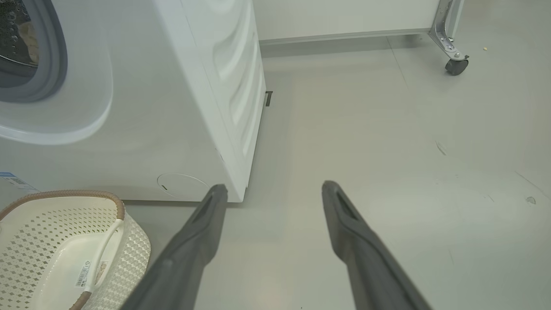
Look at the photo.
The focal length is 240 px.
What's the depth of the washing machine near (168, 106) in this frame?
approximately 0.319m
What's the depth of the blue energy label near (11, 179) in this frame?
approximately 0.534m
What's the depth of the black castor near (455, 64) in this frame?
approximately 0.735m
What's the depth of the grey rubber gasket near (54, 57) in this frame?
approximately 0.293m
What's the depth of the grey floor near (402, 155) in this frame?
approximately 0.581m
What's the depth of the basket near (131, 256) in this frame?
approximately 0.408m
